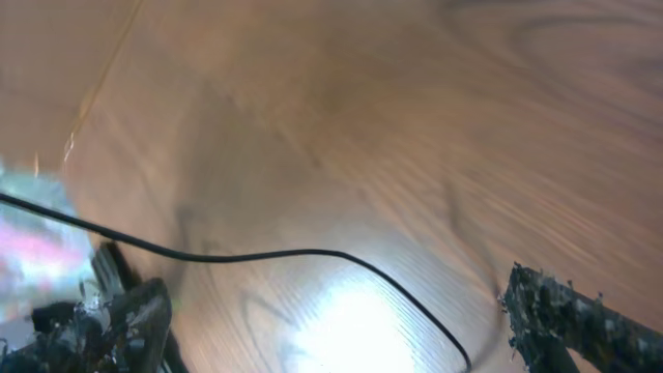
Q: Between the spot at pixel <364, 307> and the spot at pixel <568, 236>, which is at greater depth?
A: The spot at pixel <364, 307>.
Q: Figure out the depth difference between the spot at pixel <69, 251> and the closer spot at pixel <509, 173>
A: 27.5 inches.
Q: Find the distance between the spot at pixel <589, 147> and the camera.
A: 12.1 inches.
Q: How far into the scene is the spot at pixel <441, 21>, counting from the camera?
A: 15.7 inches.
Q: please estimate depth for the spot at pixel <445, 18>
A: 15.6 inches.
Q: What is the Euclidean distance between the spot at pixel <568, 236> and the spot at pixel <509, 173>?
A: 3.0 inches.
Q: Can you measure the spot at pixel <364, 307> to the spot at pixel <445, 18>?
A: 14.0 inches.
